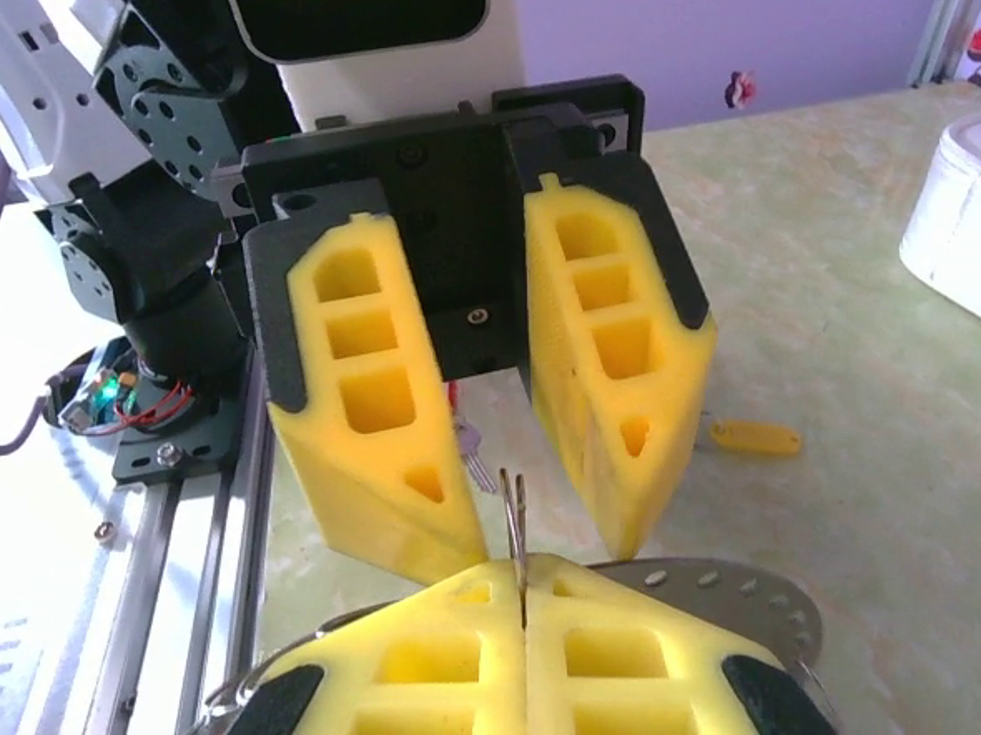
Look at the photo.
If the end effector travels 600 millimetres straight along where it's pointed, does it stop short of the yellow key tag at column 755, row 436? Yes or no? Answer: no
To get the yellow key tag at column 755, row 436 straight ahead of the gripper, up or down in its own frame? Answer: down
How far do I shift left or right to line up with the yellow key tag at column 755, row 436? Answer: right: 135 millimetres
